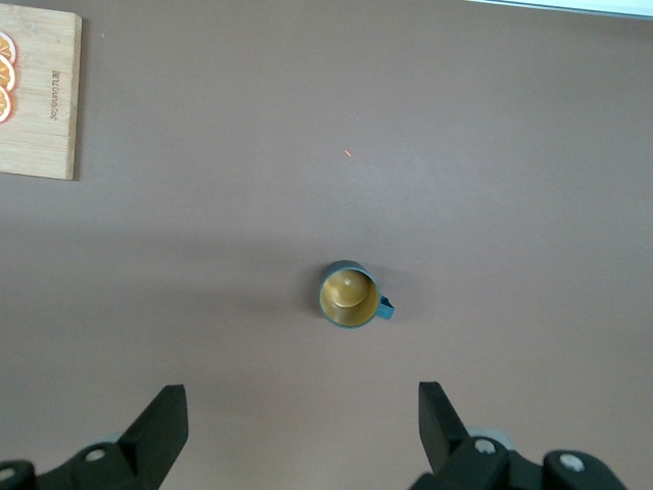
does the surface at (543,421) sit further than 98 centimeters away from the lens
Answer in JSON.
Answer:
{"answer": false}
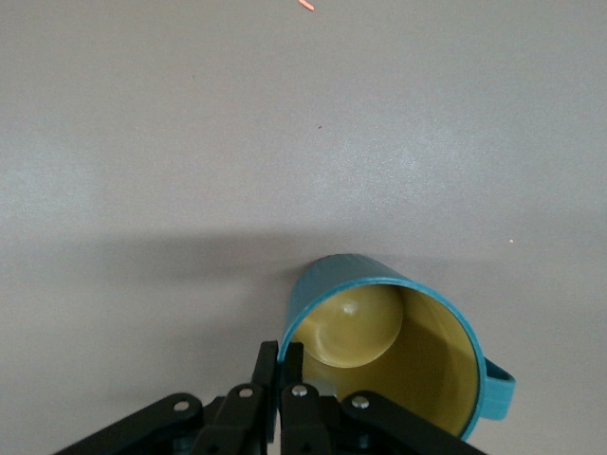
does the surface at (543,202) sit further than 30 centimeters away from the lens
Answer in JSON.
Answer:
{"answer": false}
